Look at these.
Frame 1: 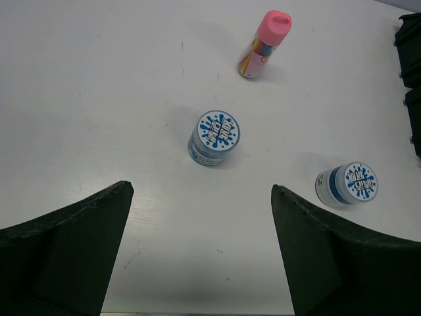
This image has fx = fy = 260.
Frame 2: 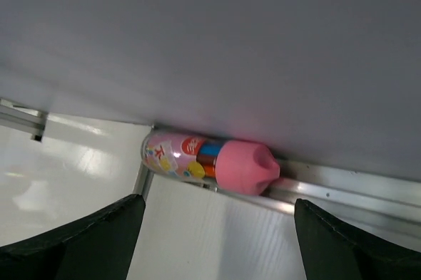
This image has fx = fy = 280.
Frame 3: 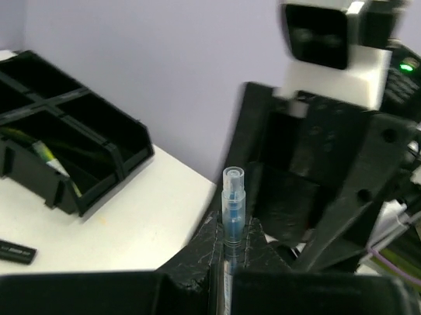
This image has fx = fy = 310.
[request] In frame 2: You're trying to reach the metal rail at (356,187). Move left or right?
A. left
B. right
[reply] B
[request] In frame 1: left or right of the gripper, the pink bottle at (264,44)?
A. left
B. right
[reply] B
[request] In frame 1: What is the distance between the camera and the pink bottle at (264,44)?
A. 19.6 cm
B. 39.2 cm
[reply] B
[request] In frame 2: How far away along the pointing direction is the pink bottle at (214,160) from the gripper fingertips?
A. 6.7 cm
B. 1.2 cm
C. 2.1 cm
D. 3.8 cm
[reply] A
